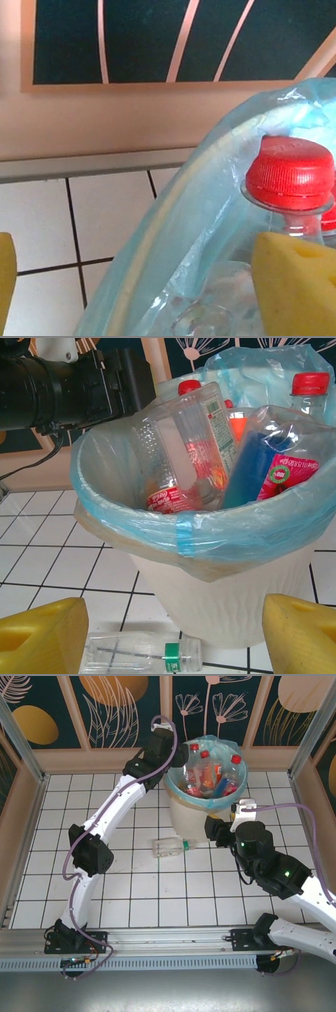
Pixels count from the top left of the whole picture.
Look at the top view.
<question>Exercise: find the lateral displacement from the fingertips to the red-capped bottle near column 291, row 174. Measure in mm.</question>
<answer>53 right</answer>
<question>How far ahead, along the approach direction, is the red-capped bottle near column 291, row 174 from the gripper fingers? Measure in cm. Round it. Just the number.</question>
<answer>4</answer>
